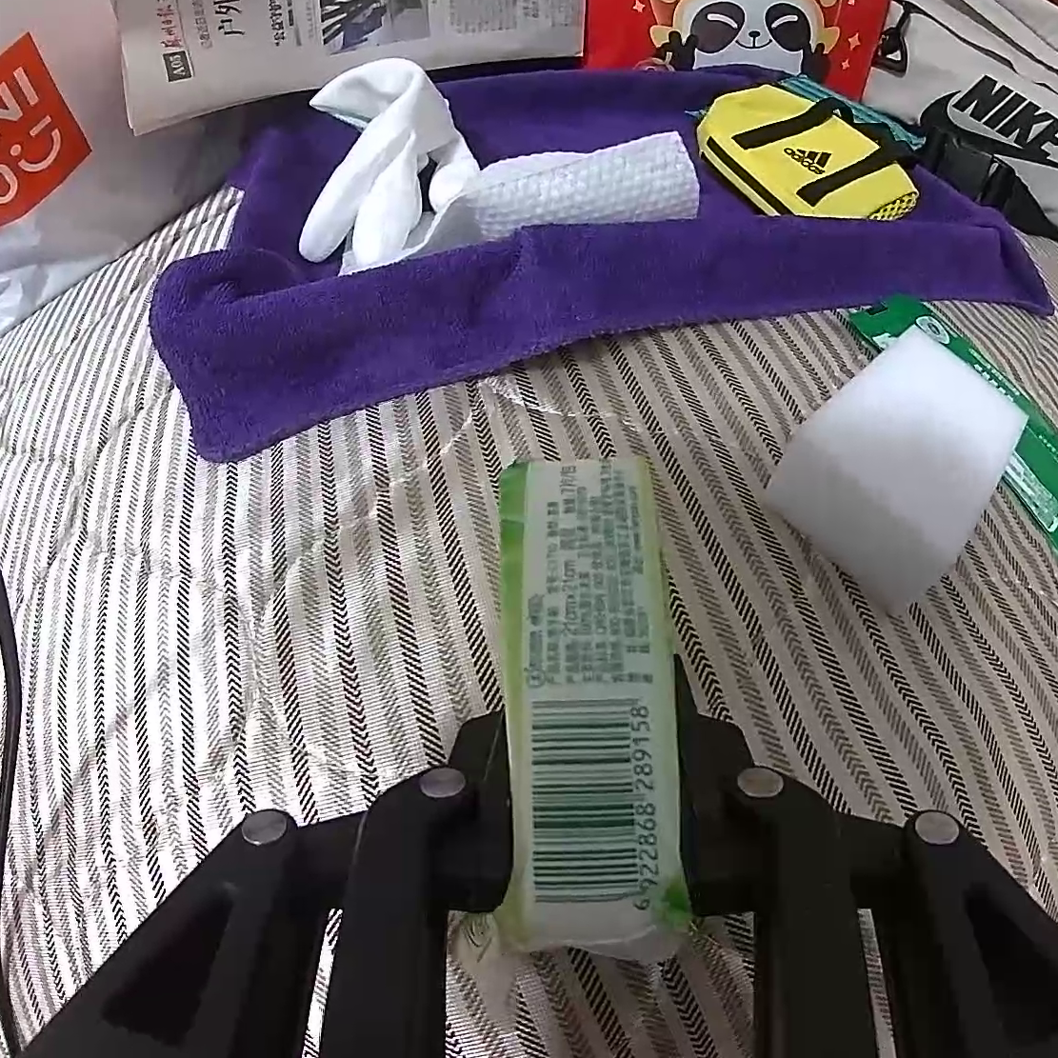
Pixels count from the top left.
the green-and-white wrapped tissue pack at (594,682) width (real): 2.6 cm
the green-and-white wrapped tissue pack at (594,682) depth estimate: 8.6 cm
